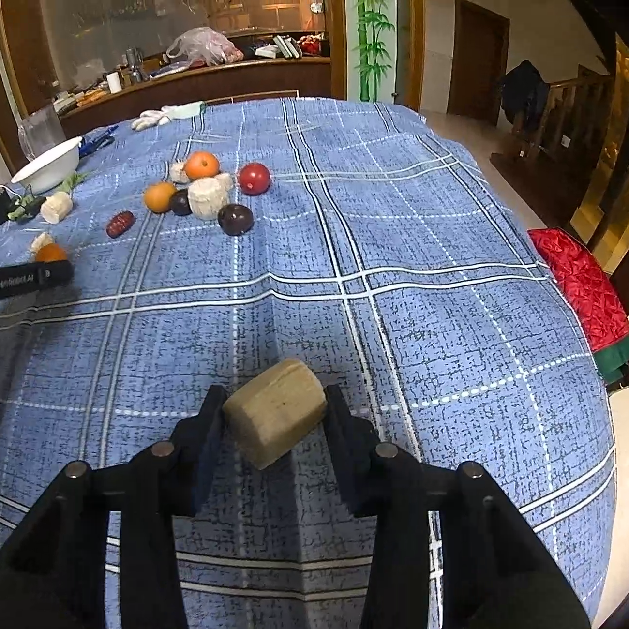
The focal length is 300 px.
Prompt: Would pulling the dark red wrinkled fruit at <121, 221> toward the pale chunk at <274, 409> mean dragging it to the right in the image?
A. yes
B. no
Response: A

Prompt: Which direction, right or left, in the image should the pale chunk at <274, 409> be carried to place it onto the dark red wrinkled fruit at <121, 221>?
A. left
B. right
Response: A

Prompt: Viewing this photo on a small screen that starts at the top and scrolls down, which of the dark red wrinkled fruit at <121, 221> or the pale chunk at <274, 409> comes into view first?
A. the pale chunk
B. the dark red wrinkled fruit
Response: B

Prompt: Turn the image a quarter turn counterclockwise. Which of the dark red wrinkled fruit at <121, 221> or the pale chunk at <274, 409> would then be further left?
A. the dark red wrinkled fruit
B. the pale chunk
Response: A

